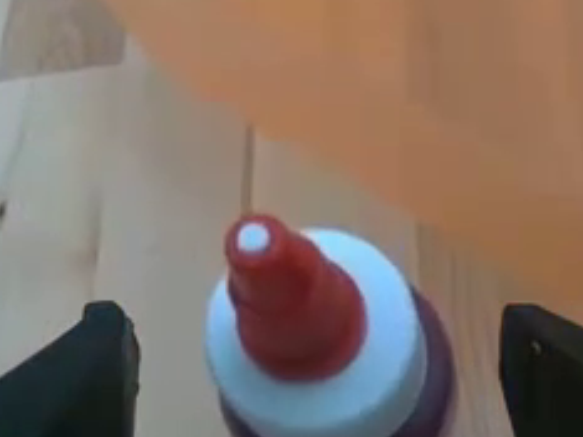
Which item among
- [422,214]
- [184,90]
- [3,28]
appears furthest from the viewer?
[3,28]

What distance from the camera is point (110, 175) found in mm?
232

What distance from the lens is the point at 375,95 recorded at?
0.224 m

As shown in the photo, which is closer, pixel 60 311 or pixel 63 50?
pixel 60 311

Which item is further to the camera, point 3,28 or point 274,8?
point 3,28

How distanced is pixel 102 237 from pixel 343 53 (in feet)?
0.285

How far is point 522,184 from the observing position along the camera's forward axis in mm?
205

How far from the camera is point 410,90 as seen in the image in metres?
0.224

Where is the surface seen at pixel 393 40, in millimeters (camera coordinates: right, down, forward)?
(29, -51, 232)

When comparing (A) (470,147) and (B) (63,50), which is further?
(B) (63,50)

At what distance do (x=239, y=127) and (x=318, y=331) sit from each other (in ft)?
0.489

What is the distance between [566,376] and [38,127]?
195mm

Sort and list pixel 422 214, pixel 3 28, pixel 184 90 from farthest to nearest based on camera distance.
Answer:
1. pixel 3 28
2. pixel 184 90
3. pixel 422 214

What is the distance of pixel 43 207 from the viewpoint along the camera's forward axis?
23.1 centimetres

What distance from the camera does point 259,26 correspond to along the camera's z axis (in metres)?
0.245

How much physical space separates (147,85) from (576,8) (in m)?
0.125

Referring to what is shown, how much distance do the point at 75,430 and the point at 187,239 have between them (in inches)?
5.54

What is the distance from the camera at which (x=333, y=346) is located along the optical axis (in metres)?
0.091

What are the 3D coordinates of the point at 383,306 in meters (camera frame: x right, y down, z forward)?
(0.011, 0.010, 0.098)

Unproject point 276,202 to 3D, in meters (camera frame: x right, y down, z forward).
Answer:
(-0.004, -0.005, 0.217)

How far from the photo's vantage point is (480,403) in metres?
0.185

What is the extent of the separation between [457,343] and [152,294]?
7.9 centimetres

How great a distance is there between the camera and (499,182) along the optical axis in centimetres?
20.7
